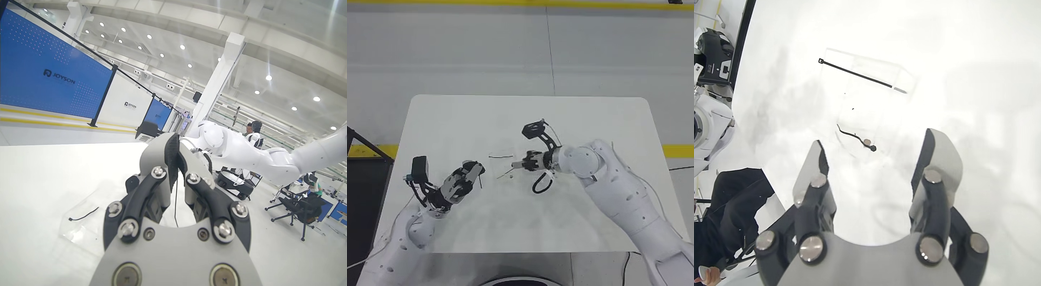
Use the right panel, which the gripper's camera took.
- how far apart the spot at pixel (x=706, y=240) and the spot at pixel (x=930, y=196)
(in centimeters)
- About 142.9 cm.
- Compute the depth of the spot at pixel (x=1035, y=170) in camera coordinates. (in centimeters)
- About 11.1 cm.
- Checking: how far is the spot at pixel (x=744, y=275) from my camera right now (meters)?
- About 0.426 m.
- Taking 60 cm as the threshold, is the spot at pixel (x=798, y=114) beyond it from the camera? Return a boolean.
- False
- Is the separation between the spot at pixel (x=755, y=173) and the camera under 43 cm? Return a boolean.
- False
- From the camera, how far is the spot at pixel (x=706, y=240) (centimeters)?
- About 97.0 cm.
